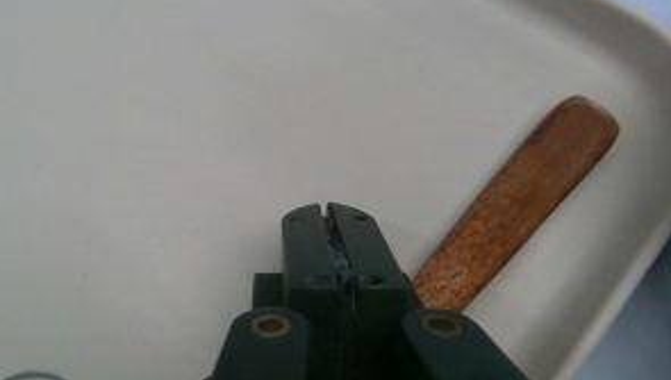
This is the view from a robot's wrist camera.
Give me the range from the camera to the tray located at (83,117).
A. 6.1 cm
B. 2.8 cm
C. 13.0 cm
D. 1.3 cm
C
does the camera sit more than 4 cm from point (301,301)
A. Yes
B. No
A
Depth of the spoon handle located at (528,178) from the viewer?
A. 6.6 cm
B. 12.2 cm
B
Is point (390,337) at less than 9.4 cm from the camera?
A. Yes
B. No
A
Measure the straight-line distance from the spoon handle located at (528,178) to point (390,337).
A. 6.5 cm
B. 3.6 cm
A
Distance, the tray located at (83,117) to point (21,365)?
A. 3.9 cm
B. 6.6 cm
C. 2.3 cm
B
